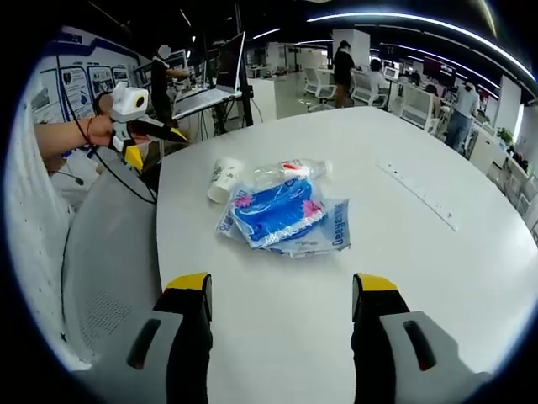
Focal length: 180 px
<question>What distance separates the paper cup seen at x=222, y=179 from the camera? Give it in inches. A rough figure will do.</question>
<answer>About 13 in.</answer>
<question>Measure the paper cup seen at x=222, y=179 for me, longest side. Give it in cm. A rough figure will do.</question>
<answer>Estimated 10 cm.</answer>
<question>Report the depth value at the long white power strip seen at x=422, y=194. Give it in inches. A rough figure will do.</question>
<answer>I'd estimate 14 in.</answer>
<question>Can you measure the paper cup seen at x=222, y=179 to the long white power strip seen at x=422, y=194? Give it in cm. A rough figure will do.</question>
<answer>The distance is about 48 cm.</answer>
